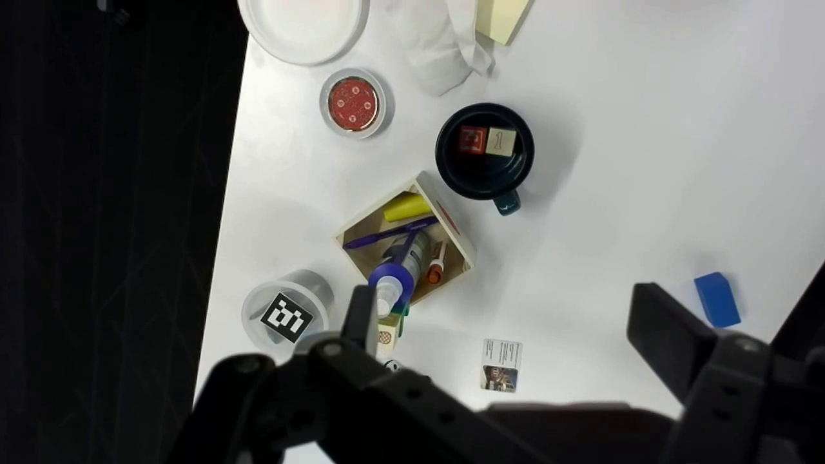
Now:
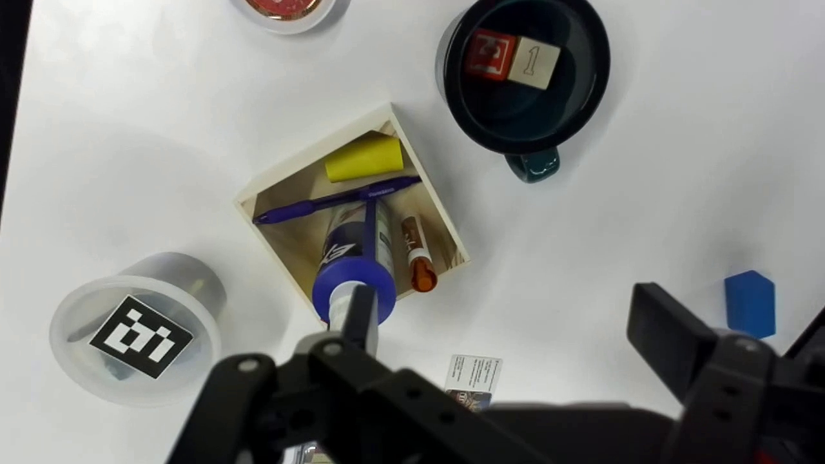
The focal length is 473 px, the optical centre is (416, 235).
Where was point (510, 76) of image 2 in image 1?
[487, 151]
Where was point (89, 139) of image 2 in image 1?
[259, 206]
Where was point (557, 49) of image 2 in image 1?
[514, 132]
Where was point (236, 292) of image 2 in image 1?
[340, 294]
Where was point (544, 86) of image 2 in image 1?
[509, 155]
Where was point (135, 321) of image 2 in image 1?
[283, 307]
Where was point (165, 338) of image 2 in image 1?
[298, 317]
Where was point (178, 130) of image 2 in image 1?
[304, 197]
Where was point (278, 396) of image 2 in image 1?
on the gripper
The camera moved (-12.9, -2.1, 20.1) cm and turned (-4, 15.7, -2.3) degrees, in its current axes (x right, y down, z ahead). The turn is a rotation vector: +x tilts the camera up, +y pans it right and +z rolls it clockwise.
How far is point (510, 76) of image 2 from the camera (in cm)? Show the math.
Match in image 1: (487, 151)
Lens distortion: small
With the camera's turn undone = (487, 151) rotated by (4, -15.7, 2.3) degrees = (361, 117)
Parallax in x = 361 - 510 = -149 px
Pixels from centre = 361 - 416 = -55 px
Depth = (focal length · move right - pixels from centre · move ahead) / parallax = (473 · (-12.9) - (-55) · 20.1) / (-149) = (-6101.7 - (-1105.5)) / (-149) = -4996.2 / (-149) = 33.5 cm
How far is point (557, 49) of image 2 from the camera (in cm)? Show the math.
Match in image 1: (514, 132)
Lens distortion: small
With the camera's turn undone = (514, 132) rotated by (4, -15.7, 2.3) degrees = (388, 100)
Parallax in x = 388 - 557 = -169 px
Pixels from centre = 388 - 416 = -28 px
Depth = (focal length · move right - pixels from centre · move ahead) / parallax = (473 · (-12.9) - (-28) · 20.1) / (-169) = (-6101.7 - (-562.8)) / (-169) = -5538.9 / (-169) = 32.8 cm
